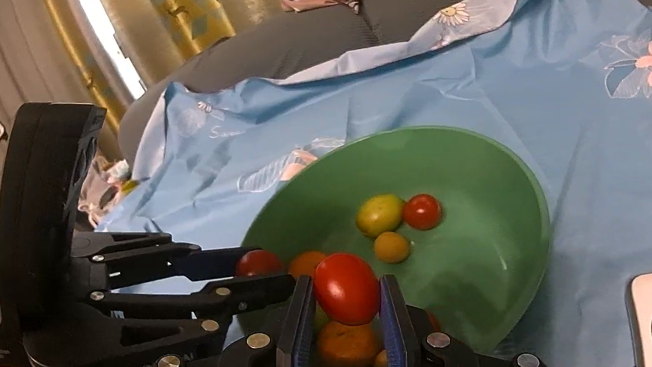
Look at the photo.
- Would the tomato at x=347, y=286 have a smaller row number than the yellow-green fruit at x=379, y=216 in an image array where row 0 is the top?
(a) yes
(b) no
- b
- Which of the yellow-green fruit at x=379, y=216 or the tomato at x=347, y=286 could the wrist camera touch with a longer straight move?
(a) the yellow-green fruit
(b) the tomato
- a
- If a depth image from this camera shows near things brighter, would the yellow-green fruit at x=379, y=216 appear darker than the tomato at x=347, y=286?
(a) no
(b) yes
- b
